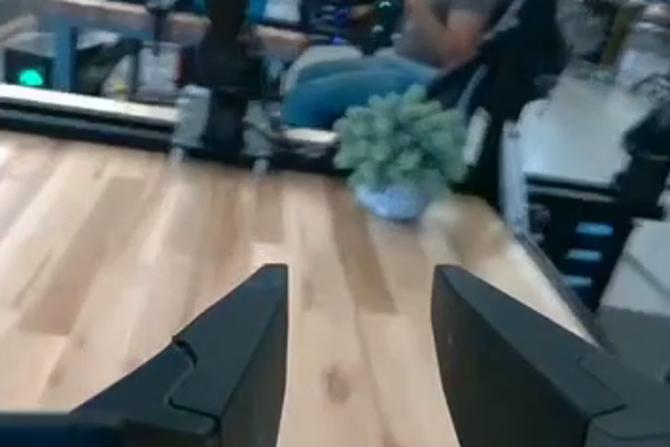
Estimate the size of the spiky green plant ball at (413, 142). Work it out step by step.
Physical span ≈ 13.6 cm
Edge pixels: (339, 142), (462, 142)
Span in the image = 462 - 339 = 123 px
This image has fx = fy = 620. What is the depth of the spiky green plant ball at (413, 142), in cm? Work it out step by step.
Distance = focal length · physical span / span in the image = 620 · 13.6 / 123 = 68.6 cm
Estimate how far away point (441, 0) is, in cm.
193.1
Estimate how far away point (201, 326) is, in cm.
7.9
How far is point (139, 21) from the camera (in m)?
1.74
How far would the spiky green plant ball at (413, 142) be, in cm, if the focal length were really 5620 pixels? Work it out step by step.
Distance = focal length · physical span / span in the image = 5620 · 13.6 / 123 = 621.4 cm
